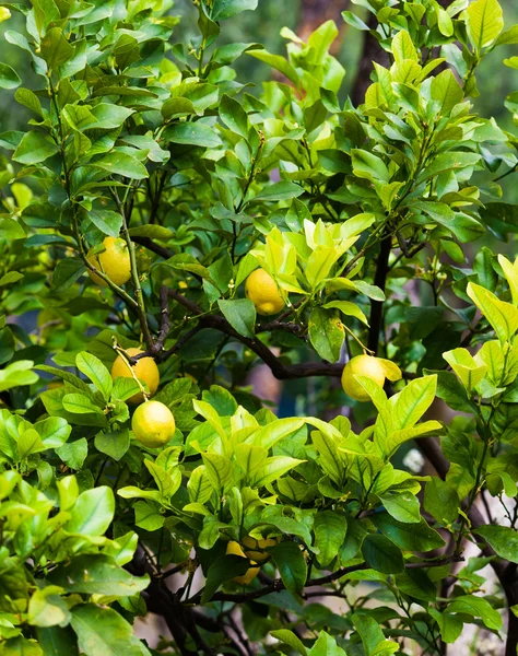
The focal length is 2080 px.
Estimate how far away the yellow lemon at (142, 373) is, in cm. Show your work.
Endpoints: (125, 352), (155, 393)
True size ≈ 7.3 cm
Size in the image = √((155 - 125)² + (393 - 352)²) = 51 px
Depth = focal length × true size / size in the image = 2080 × 7.3 / 51 = 297.7 cm
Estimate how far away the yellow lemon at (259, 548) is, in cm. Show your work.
Endpoints: (242, 541), (277, 541)
True size ≈ 4.9 cm
Size in the image = 277 - 242 = 35 px
Depth = focal length × true size / size in the image = 2080 × 4.9 / 35 = 291.2 cm
